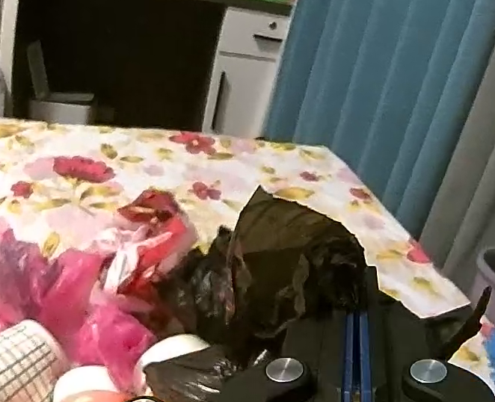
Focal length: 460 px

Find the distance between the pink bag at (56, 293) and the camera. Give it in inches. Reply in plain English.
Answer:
Along the camera's viewing axis, the pink bag at (56, 293) is 11.3 inches out.
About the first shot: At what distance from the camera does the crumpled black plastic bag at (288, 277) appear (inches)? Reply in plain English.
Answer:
The distance between the camera and the crumpled black plastic bag at (288, 277) comes out to 4.2 inches.
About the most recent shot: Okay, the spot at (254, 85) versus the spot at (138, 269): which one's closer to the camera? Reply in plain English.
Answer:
Checking the spot at (254, 85) against the spot at (138, 269), the one with less depth is the spot at (138, 269).
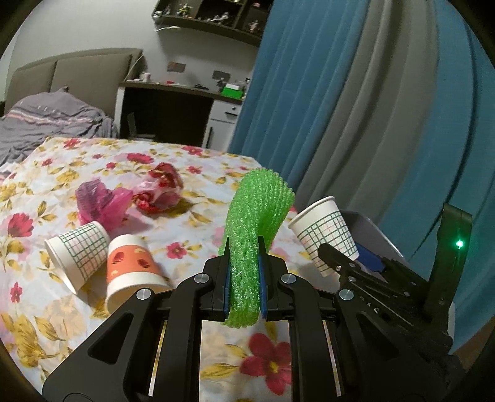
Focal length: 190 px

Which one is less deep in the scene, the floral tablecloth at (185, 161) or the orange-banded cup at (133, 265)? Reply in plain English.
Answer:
When the floral tablecloth at (185, 161) and the orange-banded cup at (133, 265) are compared by distance to the camera, the closer is the orange-banded cup.
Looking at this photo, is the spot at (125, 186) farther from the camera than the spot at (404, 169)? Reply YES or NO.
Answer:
NO
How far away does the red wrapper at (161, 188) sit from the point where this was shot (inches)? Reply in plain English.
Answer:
The red wrapper at (161, 188) lies at roughly 11.2 inches from the camera.
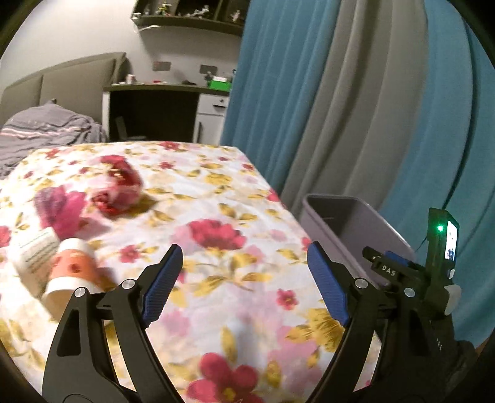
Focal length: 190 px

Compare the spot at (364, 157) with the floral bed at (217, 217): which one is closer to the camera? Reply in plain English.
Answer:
Of the spot at (364, 157) and the floral bed at (217, 217), the shallower in depth is the floral bed at (217, 217).
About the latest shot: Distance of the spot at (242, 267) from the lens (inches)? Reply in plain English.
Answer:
The image puts the spot at (242, 267) at a depth of 9.4 inches.
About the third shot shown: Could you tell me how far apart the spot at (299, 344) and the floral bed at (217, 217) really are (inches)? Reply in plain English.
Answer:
Straight-line distance, the spot at (299, 344) to the floral bed at (217, 217): 9.0 inches.
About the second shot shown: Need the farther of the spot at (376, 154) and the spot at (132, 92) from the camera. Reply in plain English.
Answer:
Between the spot at (376, 154) and the spot at (132, 92), the object deeper in the scene is the spot at (132, 92).
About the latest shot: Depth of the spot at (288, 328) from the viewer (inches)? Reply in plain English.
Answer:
Seen from the camera, the spot at (288, 328) lies at a depth of 6.9 inches.
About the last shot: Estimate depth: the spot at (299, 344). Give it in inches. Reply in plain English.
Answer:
The spot at (299, 344) lies at roughly 6.2 inches from the camera.
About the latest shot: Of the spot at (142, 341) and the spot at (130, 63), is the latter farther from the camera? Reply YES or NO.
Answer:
YES
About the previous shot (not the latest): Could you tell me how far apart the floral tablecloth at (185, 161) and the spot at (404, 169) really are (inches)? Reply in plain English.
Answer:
The straight-line distance between the floral tablecloth at (185, 161) and the spot at (404, 169) is 24.6 inches.
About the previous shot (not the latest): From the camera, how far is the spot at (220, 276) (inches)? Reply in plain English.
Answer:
The distance from the camera to the spot at (220, 276) is 3.1 inches.
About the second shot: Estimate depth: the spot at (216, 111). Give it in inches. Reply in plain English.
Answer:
The camera depth at the spot at (216, 111) is 49.7 inches.
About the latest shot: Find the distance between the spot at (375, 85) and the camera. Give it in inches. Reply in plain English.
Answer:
The distance between the camera and the spot at (375, 85) comes out to 12.9 inches.
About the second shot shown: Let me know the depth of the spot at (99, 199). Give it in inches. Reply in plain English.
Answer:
The estimated depth of the spot at (99, 199) from the camera is 7.7 inches.
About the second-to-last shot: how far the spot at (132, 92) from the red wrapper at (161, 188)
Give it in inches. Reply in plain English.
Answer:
The spot at (132, 92) and the red wrapper at (161, 188) are 52.8 inches apart.
